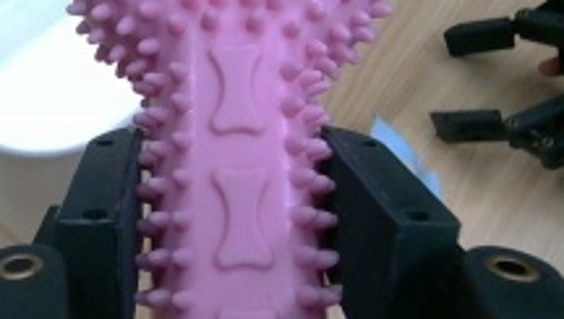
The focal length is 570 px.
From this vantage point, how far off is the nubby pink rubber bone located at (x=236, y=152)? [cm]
8.1 centimeters.
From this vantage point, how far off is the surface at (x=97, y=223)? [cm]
7.0 centimeters.
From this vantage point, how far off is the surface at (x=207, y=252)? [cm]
7.6 centimeters.
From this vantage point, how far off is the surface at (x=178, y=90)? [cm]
8.3 centimeters.
